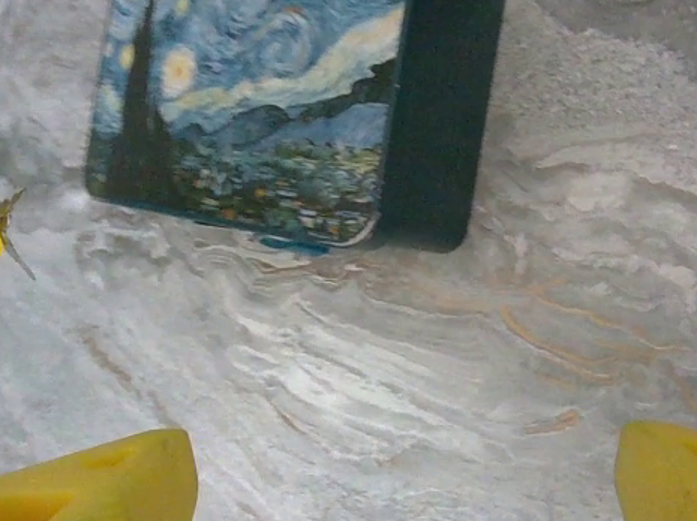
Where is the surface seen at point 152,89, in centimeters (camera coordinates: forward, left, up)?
(26.3, 8.6, 7.6)

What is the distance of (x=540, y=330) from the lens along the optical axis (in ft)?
0.75

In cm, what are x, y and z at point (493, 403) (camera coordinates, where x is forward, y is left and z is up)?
(24.1, -6.0, -5.9)

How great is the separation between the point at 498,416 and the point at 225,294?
17.0 cm

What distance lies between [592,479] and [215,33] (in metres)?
0.23

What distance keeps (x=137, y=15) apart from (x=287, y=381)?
0.19 meters

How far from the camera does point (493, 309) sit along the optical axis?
242mm

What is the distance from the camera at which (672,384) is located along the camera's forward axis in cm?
20.1

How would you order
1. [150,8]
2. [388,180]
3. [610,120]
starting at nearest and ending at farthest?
[388,180] → [610,120] → [150,8]

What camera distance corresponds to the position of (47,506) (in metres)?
0.08

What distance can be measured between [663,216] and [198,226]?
0.25m

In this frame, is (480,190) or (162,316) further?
(162,316)

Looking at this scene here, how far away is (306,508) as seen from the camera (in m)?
0.30

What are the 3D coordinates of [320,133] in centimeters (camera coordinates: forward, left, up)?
(20.5, 1.0, 4.4)

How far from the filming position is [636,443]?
0.09 metres

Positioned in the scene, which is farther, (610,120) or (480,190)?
(480,190)

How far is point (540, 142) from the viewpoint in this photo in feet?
0.76

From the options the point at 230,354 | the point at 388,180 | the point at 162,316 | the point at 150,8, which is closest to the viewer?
the point at 388,180

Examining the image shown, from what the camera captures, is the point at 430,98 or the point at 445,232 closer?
the point at 430,98

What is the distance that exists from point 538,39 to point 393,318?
0.14 m

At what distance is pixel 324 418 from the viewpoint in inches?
11.52

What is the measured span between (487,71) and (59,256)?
0.34 metres

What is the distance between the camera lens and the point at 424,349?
10.27 inches
